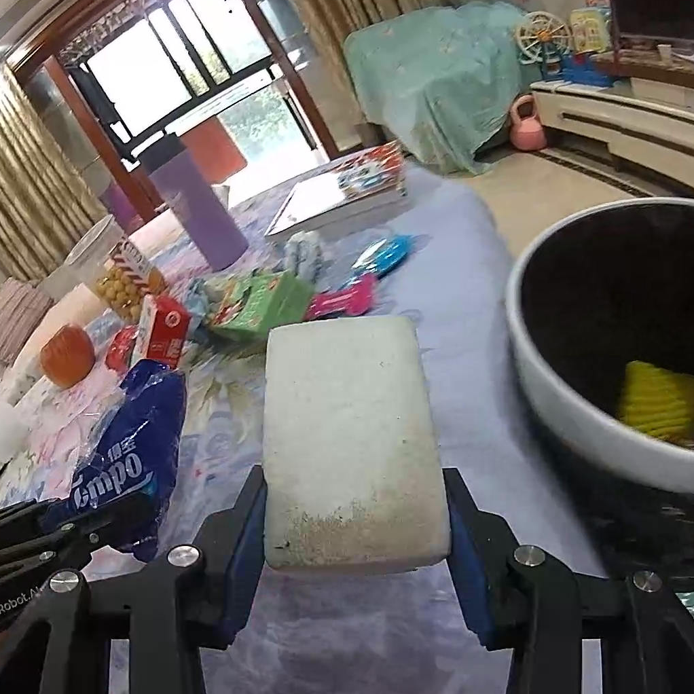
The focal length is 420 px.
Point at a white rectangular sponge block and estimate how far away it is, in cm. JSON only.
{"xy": [350, 440], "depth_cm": 10.4}
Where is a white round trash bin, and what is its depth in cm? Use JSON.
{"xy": [547, 392], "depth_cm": 14.3}
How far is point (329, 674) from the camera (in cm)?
13.0
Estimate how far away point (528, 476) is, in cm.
15.2
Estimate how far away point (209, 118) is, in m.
2.95
